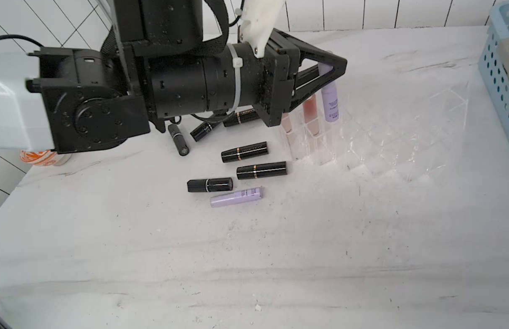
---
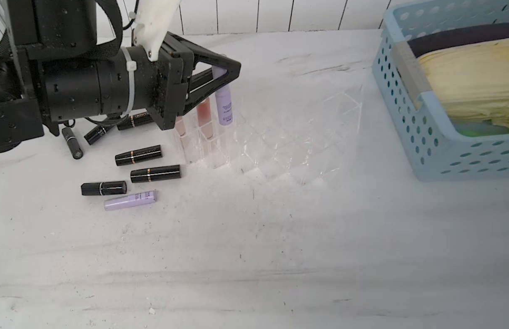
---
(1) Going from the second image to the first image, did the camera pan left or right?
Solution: left
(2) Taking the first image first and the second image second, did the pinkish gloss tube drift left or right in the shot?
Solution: left
